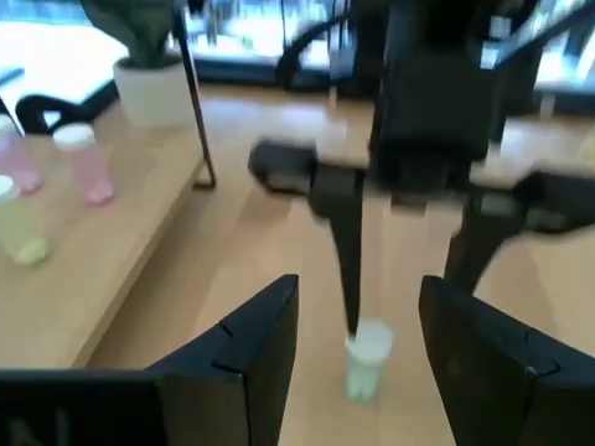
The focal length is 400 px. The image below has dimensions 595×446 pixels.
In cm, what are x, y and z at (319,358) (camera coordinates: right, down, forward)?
(1.6, 9.7, 28.6)

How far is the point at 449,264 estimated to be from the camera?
0.691 feet

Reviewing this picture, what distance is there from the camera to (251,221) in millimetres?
398

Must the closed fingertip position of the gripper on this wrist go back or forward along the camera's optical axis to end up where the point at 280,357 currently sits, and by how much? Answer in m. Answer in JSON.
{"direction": "back", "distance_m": 0.030}

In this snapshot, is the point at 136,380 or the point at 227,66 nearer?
the point at 136,380

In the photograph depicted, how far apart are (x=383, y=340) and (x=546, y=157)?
1.305ft

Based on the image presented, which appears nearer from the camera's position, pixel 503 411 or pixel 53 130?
pixel 503 411

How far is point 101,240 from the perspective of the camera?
12.34 inches

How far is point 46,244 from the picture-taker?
0.303 metres

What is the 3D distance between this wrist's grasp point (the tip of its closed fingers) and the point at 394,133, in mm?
92

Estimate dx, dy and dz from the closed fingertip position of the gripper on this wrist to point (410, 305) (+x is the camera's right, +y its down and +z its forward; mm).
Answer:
(74, 47, 211)

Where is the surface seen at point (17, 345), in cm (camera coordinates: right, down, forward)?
(-16.6, 7.3, 24.8)

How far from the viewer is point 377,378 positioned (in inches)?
9.56

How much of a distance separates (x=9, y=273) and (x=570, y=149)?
2.004 ft

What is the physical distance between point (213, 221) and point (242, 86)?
31.8 cm

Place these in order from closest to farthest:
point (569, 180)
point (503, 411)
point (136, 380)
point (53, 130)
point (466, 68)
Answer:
1. point (136, 380)
2. point (503, 411)
3. point (466, 68)
4. point (569, 180)
5. point (53, 130)

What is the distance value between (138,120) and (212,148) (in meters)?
0.112

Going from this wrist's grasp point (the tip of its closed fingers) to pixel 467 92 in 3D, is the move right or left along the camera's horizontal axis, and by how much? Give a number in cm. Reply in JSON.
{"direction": "right", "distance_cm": 5.0}

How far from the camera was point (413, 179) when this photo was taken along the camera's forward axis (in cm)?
20.5

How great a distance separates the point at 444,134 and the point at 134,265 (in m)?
0.232

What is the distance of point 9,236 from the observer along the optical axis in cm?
27.7

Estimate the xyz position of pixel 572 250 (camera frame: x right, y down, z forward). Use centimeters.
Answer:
(26.2, 2.7, 36.2)

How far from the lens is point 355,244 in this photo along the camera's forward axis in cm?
20.9

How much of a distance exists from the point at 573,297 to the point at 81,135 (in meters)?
0.414

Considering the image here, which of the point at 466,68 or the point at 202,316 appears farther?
the point at 202,316

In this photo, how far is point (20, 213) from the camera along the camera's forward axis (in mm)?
272

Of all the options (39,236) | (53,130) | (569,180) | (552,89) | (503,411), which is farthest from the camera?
(552,89)
